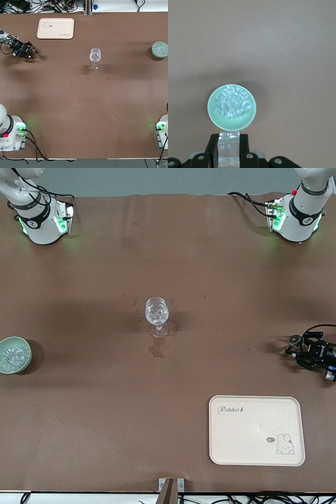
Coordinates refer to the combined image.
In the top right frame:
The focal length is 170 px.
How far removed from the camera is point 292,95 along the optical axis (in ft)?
1.70

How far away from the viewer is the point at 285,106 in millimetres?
522

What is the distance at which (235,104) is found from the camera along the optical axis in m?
0.49

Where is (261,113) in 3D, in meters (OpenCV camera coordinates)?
(0.030, 0.092, 0.522)

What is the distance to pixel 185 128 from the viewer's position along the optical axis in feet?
1.71

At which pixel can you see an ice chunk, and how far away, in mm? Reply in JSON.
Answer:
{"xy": [229, 150], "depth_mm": 144}

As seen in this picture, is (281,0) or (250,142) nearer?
(281,0)

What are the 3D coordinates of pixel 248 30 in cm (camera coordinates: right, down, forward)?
(-0.9, -15.4, 48.2)

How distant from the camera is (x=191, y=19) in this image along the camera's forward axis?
1.539 feet

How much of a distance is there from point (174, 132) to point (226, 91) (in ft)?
0.74

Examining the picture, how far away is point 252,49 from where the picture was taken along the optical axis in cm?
49.0

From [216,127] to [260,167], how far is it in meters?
0.43

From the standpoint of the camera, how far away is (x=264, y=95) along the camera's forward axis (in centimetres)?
51.3

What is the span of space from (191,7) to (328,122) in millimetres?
539

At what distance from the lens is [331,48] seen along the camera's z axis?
1.640 ft

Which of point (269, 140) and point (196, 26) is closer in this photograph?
point (196, 26)

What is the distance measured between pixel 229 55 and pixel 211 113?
0.18 m

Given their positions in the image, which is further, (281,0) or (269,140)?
(269,140)
